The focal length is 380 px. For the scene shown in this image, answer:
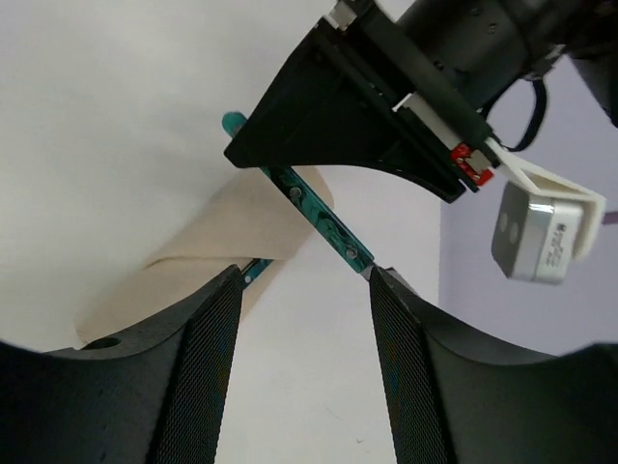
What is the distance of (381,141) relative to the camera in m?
0.18

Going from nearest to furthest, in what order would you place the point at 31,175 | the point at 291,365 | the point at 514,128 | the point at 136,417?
1. the point at 136,417
2. the point at 31,175
3. the point at 291,365
4. the point at 514,128

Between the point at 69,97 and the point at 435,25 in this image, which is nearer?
the point at 435,25

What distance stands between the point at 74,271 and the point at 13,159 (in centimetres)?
8.0

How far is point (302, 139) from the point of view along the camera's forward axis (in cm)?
19.1

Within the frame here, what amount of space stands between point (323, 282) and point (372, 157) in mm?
264

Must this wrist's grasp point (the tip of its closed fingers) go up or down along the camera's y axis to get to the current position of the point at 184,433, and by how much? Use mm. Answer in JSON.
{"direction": "down", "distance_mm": 28}

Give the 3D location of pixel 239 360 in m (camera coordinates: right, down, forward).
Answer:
(-0.064, 0.117, 0.344)

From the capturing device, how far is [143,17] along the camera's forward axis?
0.983ft

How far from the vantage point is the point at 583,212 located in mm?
164

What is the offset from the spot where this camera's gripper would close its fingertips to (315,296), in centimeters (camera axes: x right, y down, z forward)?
(0.8, 5.3, 26.8)

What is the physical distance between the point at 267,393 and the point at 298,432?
0.06 metres

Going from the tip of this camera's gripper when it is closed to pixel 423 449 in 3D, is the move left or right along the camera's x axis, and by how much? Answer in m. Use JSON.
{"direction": "right", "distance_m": 0.027}

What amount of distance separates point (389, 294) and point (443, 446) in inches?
1.96

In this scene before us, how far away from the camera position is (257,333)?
0.36 metres

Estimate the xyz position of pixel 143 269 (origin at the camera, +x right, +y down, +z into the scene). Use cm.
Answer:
(-12.5, 2.8, 28.1)

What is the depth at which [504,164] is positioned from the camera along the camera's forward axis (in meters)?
0.16

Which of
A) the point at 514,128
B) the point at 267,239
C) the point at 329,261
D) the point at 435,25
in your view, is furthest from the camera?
the point at 514,128

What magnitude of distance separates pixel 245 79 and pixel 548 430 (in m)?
0.38

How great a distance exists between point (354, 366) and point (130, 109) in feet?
1.19

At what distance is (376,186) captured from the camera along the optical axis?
0.51 meters

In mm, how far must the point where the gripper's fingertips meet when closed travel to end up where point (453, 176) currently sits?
82

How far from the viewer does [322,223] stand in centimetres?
20.9

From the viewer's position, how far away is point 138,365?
0.06 metres

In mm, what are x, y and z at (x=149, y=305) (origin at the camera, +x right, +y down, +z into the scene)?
(-117, 54, 273)

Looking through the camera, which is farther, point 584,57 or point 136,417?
point 584,57

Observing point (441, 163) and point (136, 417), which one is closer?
point (136, 417)
